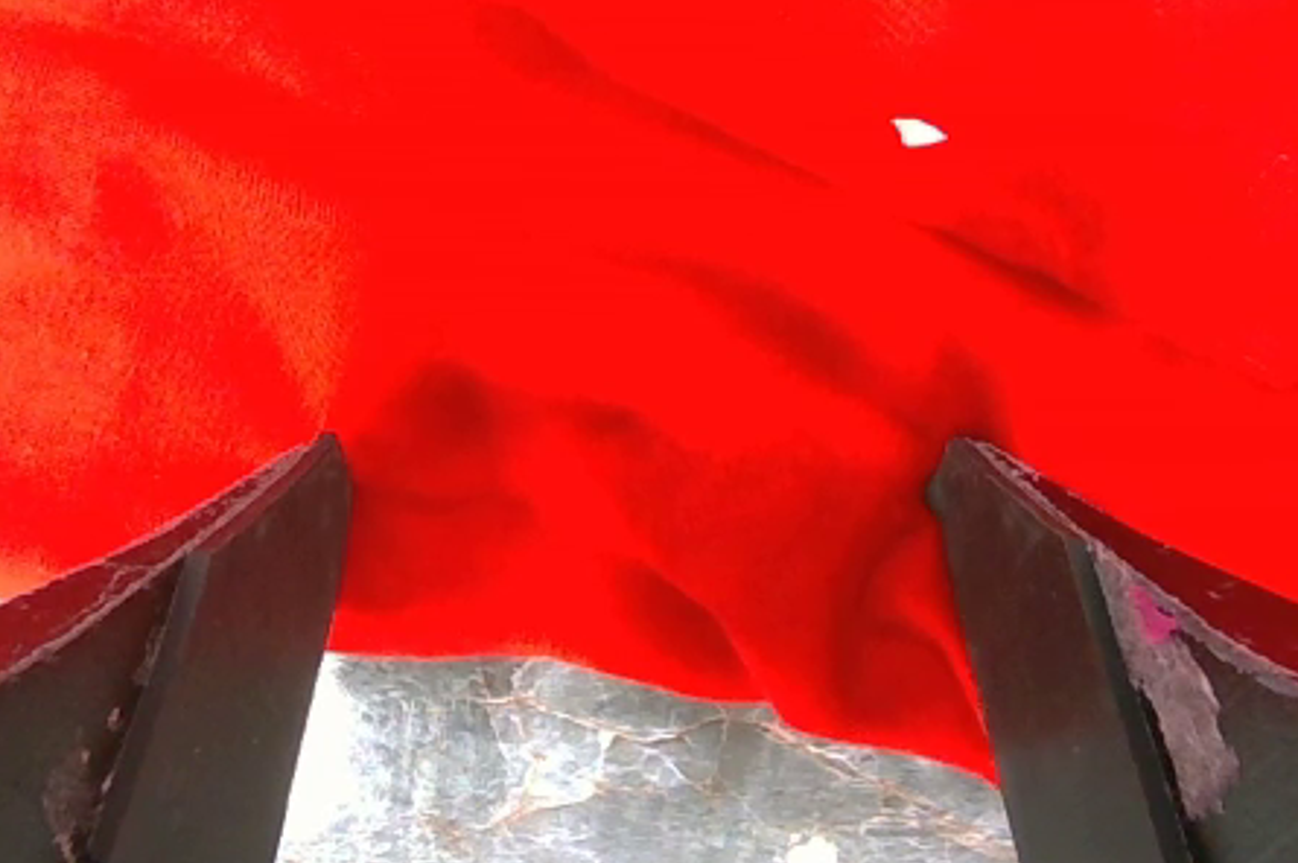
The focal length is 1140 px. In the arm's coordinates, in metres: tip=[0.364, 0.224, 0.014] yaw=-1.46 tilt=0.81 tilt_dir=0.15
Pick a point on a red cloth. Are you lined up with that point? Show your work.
Red cloth: pixel (386, 27)
Where the gripper would land if lowered straight down: (641, 474)
Gap right in the image: about -0.030 m
Gap up in the image: about 0.057 m
Image right, in the arm's axes = (cos(yaw), sin(yaw)) = (cos(-1.46), sin(-1.46)) = (0.111, -0.994)
Image up, in the arm's axes = (-sin(yaw), cos(yaw)) = (0.994, 0.111)
Move = gap right * image right + gap up * image up = -0.030 * (0.111, -0.994) + 0.057 * (0.994, 0.111) = (0.053, 0.036) m
Goal = tip + move = (0.364, 0.224) + (0.053, 0.036) = (0.417, 0.260) m
Length of the move = sqrt(0.053^2 + 0.036^2) = 0.064 m
Lined up (within 0.02 m)? 0.064 >= 0.02, so no
